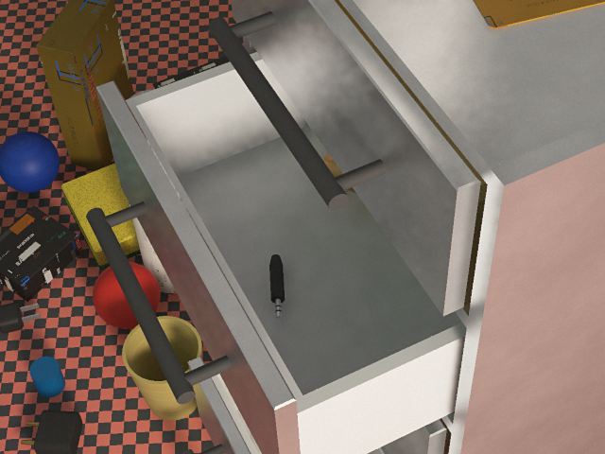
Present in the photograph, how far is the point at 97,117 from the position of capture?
3.925 feet

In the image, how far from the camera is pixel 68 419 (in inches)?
40.48

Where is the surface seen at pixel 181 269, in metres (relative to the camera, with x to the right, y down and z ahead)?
(-0.071, 0.025, 0.656)

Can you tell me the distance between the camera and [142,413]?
1.058m

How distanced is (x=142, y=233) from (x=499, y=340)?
0.562 metres

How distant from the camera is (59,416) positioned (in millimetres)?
1030

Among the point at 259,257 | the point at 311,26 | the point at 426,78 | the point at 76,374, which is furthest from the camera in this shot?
the point at 76,374

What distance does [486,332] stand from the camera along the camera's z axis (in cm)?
55.7

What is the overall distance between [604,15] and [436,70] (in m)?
0.089

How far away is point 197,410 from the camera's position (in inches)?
41.69

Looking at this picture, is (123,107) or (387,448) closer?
(123,107)

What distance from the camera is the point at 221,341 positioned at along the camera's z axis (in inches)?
24.40

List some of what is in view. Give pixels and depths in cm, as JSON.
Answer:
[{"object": "box", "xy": [77, 71], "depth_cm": 112.6}, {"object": "plug", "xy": [277, 283], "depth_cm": 70.3}]

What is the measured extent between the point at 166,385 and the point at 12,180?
0.341 meters

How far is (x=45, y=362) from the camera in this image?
1062mm

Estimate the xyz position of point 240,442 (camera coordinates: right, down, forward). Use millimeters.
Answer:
(-51, 176, 913)

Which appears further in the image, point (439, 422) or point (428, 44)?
point (439, 422)

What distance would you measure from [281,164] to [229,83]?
0.075 metres
